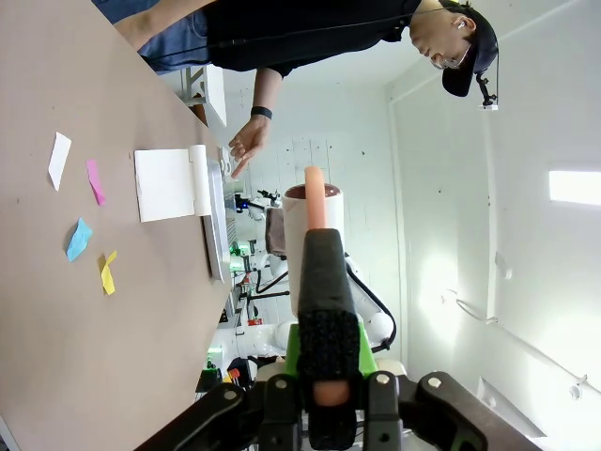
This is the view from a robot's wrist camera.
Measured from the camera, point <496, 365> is 2.2 m away.
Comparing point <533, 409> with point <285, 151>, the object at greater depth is point <285, 151>.
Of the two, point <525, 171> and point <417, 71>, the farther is point <417, 71>.
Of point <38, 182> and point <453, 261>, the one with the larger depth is point <453, 261>.
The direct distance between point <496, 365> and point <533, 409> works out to 0.5 m.
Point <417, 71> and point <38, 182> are 3.7 m apart.
